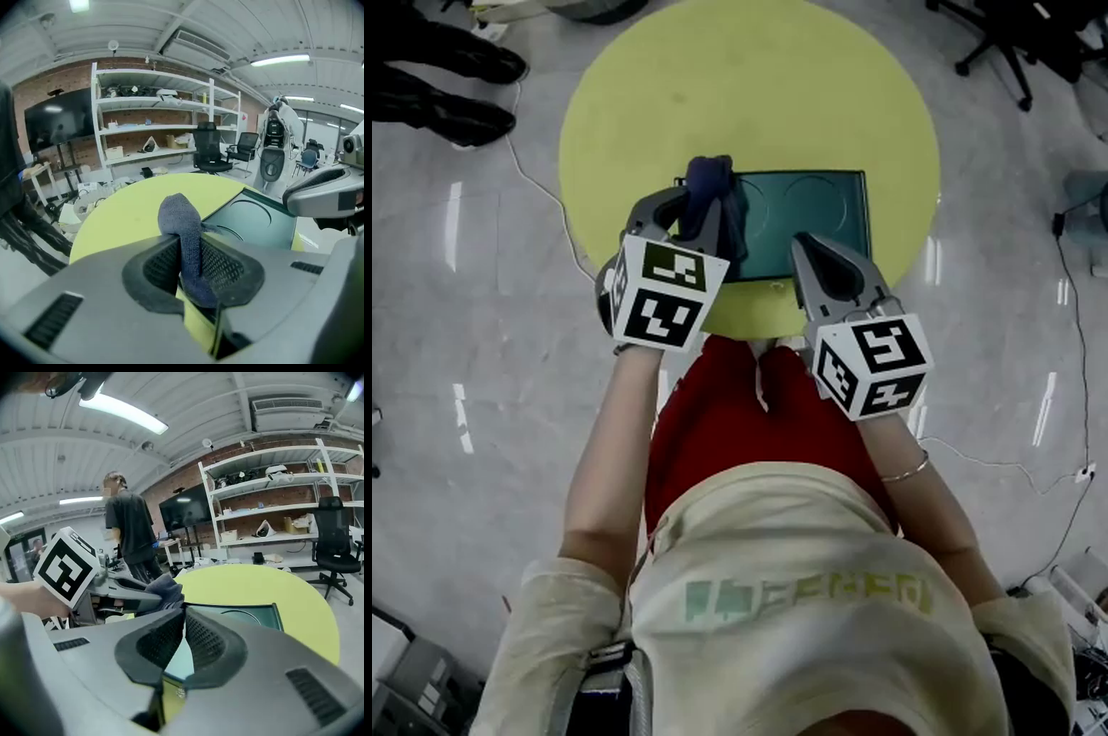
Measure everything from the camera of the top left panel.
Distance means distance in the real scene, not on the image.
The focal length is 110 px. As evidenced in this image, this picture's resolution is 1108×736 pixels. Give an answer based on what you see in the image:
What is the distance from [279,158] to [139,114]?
250.3cm

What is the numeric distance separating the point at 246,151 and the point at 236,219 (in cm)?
272.1

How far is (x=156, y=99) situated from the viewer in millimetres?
1393

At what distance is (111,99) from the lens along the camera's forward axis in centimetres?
109.7

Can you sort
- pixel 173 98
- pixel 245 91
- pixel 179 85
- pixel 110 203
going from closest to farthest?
pixel 110 203, pixel 173 98, pixel 179 85, pixel 245 91

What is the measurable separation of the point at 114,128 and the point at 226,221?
1.768 m

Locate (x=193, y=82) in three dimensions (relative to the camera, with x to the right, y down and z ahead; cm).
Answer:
(19.9, -190.2, 161.3)

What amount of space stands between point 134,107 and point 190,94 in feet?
4.631

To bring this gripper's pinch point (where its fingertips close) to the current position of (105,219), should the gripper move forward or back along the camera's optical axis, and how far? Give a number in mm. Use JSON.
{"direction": "forward", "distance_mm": 159}

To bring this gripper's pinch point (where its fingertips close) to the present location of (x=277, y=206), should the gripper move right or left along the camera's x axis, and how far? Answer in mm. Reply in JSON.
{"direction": "right", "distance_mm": 192}

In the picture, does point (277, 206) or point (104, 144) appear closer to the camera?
point (277, 206)

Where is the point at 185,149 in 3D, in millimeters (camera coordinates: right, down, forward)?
(57, -634, 2006)

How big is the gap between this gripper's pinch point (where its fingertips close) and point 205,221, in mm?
68

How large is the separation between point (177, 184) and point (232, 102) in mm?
3983

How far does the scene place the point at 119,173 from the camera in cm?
213.0

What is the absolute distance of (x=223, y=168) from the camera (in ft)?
5.018

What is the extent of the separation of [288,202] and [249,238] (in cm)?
8.2

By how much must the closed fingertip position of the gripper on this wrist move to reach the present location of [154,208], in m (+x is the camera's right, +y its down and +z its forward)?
(-0.103, 0.032, 0.219)

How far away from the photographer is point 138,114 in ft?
6.256

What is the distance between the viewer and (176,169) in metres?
2.333

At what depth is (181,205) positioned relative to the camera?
98 mm

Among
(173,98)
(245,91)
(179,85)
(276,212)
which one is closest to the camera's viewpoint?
(276,212)

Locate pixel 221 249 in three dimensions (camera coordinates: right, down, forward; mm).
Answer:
(30, 52, 70)

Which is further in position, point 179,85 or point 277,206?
point 179,85

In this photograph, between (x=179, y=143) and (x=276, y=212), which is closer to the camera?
(x=276, y=212)

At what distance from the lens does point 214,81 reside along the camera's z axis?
2365 mm

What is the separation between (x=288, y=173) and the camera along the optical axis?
4.244 ft
